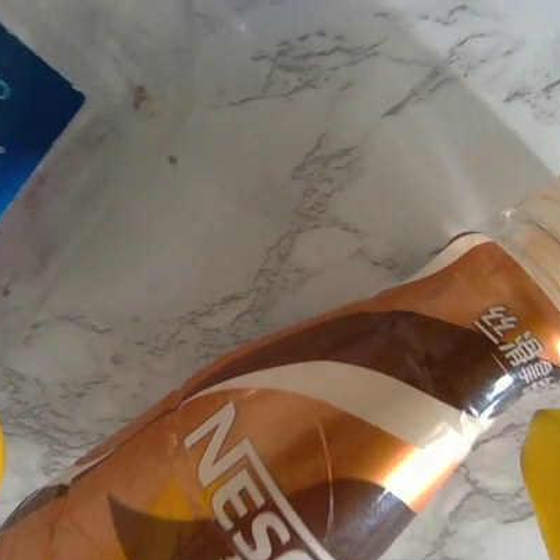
**Question:** The blue-capped bottle seen at (x=18, y=66) must be brought in line with the gripper. Does it move left or right in the image?
**Answer:** Right.

**Question:** The location of the copper-brown bottle seen at (x=263, y=485): how do I move the blue-capped bottle seen at (x=18, y=66) there, using the camera's left/right, up/down and forward/back? (Unit: cm) No need to be exact.
**Answer:** Right 4 cm, down 7 cm, back 0 cm.

